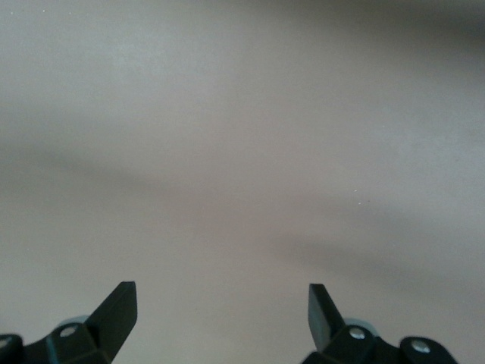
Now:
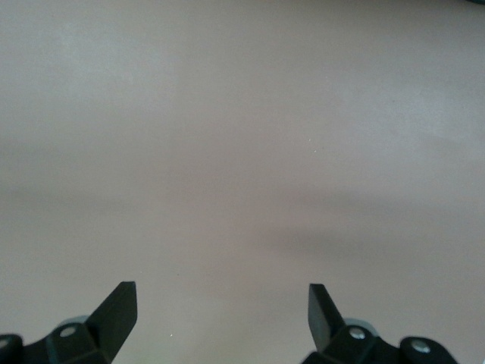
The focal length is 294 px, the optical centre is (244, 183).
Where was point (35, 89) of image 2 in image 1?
[82, 107]
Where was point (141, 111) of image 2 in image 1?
[181, 140]
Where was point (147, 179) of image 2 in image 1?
[178, 209]
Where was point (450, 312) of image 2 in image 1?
out of view
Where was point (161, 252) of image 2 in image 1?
[183, 285]
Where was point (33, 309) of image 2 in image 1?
[50, 320]
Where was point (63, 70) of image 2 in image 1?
[110, 90]
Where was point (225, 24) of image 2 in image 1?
[281, 60]
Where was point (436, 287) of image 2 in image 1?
out of view
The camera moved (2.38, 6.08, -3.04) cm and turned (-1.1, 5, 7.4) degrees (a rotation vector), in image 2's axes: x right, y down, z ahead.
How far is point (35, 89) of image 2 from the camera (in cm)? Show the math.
In image 1: (82, 107)
Lens distortion: small
Corrected for the turn = (82, 107) rotated by (1.1, -5, -7.4) degrees = (36, 121)
Disparity in y = 121 - 89 = 32 px
Pixels from centre = 121 - 183 = -62 px
Depth = (focal length * move down - pixels from centre * move ahead) / disparity = (294 * 6.08 - (-62) * (-3.04)) / 32 = (1787.52 - 188.48) / 32 = 1599.04 / 32 = 50.0 cm
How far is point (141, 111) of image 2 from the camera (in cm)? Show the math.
In image 1: (181, 140)
Lens distortion: small
Corrected for the turn = (181, 140) rotated by (1.1, -5, -7.4) degrees = (148, 144)
Disparity in y = 144 - 111 = 33 px
Pixels from centre = 144 - 183 = -39 px
Depth = (focal length * move down - pixels from centre * move ahead) / disparity = (294 * 6.08 - (-39) * (-3.04)) / 33 = (1787.52 - 118.56) / 33 = 1668.96 / 33 = 50.6 cm
